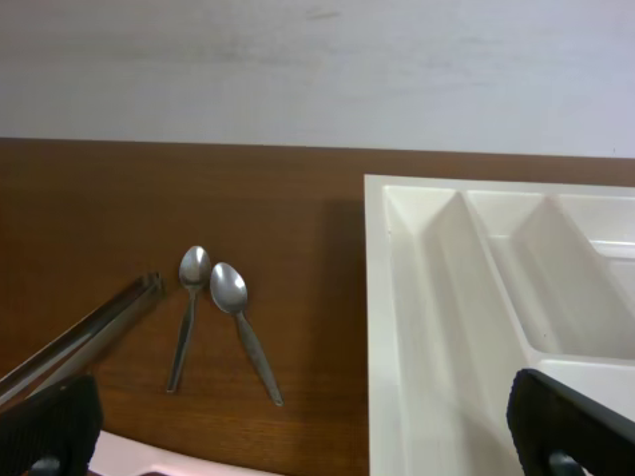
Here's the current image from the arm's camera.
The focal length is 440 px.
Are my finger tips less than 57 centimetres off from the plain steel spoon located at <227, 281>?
yes
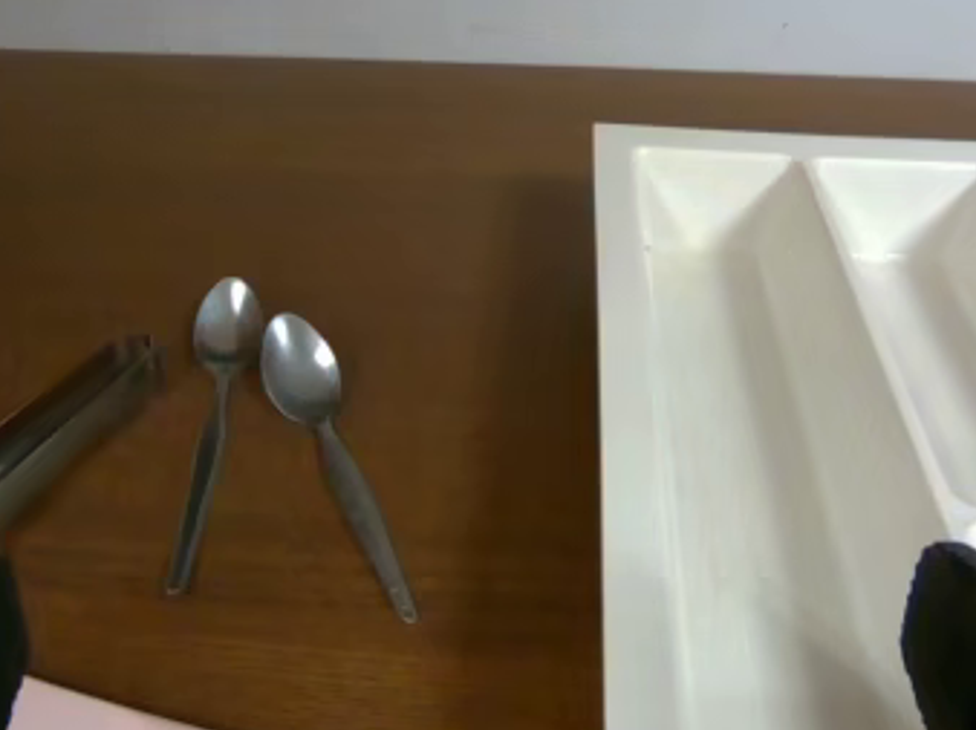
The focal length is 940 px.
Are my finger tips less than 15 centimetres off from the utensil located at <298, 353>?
no
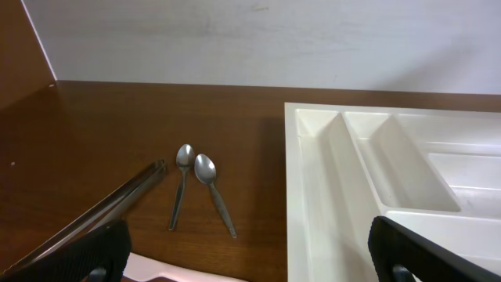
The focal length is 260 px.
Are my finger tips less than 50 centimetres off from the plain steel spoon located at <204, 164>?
yes
